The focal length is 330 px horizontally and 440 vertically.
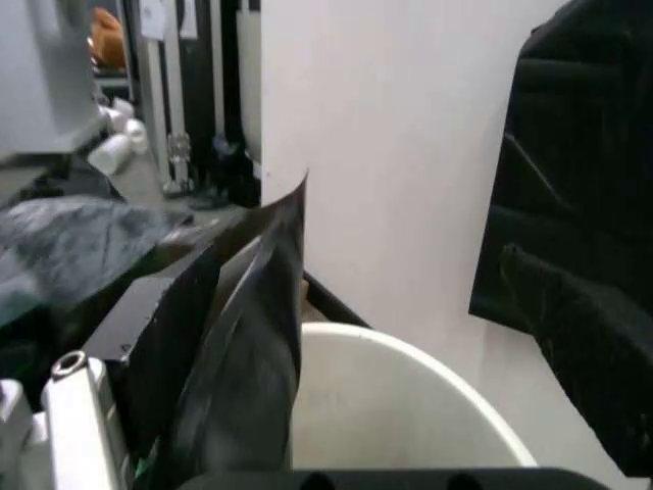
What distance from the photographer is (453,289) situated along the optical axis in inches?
21.06

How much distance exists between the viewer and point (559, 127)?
35.5cm

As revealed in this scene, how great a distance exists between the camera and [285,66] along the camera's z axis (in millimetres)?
767

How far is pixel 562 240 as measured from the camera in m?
0.375

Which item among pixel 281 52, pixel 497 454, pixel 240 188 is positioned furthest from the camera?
pixel 240 188

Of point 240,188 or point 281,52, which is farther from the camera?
point 240,188

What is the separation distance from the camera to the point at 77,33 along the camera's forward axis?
143.1cm

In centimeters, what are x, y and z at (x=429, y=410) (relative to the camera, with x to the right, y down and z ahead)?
(9.2, 10.7, 28.7)

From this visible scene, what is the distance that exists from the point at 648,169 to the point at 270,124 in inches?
28.57

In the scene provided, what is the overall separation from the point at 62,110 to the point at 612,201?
180.8cm

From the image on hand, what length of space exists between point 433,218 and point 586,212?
21.9 cm

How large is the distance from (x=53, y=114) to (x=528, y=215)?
5.518 ft

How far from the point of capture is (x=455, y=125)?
48.9 cm

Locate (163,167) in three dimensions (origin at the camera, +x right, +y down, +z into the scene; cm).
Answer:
(-57.7, -21.6, 118.0)

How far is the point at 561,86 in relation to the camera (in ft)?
1.136

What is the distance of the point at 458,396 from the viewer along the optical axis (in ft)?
0.883

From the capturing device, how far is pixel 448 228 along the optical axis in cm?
52.6

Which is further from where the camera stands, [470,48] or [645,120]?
[470,48]

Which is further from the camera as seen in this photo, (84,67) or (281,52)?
(84,67)

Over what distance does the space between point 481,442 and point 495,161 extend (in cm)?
30.7

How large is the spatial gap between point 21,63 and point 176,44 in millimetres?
641

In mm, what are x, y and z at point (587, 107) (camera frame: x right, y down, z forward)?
(273, -109, 336)

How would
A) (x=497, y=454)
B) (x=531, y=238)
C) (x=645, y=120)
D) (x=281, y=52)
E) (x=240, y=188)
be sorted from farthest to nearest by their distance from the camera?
1. (x=240, y=188)
2. (x=281, y=52)
3. (x=531, y=238)
4. (x=645, y=120)
5. (x=497, y=454)
